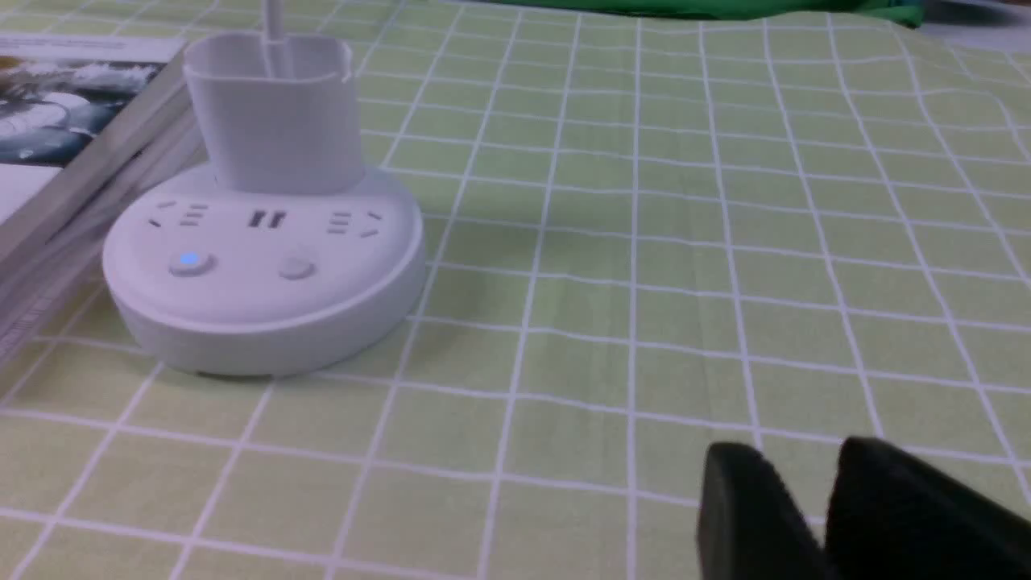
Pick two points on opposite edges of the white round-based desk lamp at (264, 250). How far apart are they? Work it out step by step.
Physical size: about 13.5 cm
Endpoints: (184, 67), (316, 368)
Size in the image = sqrt((316 - 184)^2 + (368 - 67)^2) = 329 px
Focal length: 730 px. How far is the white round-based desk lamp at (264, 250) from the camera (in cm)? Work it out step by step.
Depth = focal length * physical size / size in the image = 730 * 13.5 / 329 = 30.0 cm
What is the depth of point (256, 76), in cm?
32.1
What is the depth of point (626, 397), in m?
0.296
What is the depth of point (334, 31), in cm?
54.0
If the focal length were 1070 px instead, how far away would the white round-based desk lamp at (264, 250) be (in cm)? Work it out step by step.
Depth = focal length * physical size / size in the image = 1070 * 13.5 / 329 = 43.9 cm
